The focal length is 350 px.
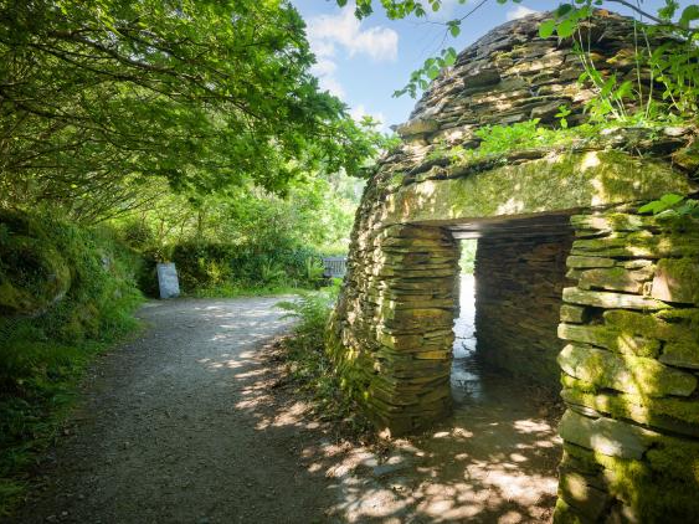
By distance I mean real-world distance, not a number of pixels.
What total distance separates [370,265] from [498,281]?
2.73 meters

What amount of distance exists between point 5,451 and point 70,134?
450cm

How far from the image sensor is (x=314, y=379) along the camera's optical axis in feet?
17.4

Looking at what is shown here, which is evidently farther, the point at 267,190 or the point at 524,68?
the point at 267,190

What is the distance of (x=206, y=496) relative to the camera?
327 cm

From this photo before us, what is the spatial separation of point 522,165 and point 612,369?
1.46 m

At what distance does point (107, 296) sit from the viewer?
7938mm

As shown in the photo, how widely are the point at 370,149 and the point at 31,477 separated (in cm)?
445

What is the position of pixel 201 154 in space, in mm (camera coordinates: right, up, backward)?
(-1674, 1246, -4197)

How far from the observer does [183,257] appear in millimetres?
12902

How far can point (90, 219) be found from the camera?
9201 mm

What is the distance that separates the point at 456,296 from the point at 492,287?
1.46 metres

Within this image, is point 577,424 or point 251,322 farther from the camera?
point 251,322

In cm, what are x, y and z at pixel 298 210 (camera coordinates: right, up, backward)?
(-201, 216, -1470)

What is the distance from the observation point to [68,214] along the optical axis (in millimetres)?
8591

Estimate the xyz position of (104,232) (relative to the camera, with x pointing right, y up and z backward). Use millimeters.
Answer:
(-6334, 770, -9786)

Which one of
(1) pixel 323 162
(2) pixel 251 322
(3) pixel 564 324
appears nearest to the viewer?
(3) pixel 564 324

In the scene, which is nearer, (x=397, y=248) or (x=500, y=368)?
(x=397, y=248)

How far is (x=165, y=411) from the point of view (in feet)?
15.5

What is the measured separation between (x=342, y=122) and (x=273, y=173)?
54.0 inches

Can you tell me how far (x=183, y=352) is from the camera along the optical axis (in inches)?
270

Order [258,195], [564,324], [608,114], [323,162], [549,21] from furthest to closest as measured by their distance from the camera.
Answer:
[258,195] > [323,162] > [608,114] > [564,324] > [549,21]

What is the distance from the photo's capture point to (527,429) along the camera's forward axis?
388 centimetres
